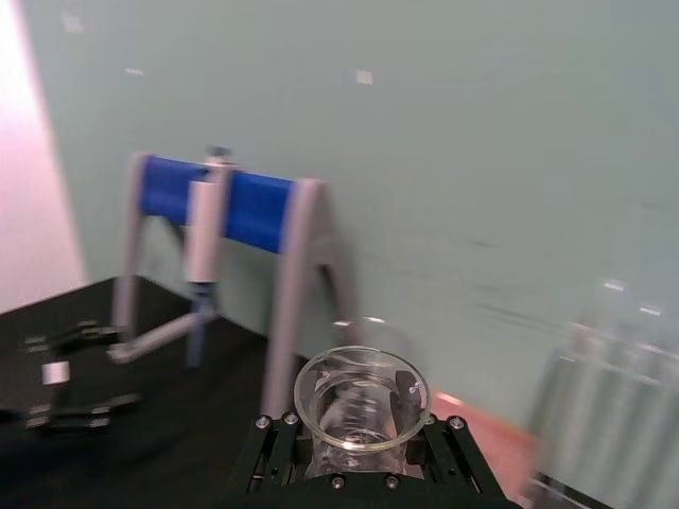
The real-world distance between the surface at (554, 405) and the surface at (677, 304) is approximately 5.2 in.
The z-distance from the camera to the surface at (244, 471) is 4.7 in.
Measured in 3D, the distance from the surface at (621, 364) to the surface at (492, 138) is 8.1 in.
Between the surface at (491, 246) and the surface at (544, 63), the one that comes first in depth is the surface at (544, 63).
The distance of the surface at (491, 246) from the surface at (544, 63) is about 5.9 in.
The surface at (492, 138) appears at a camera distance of 13.5 in.
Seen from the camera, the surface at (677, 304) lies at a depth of 11.8 in.
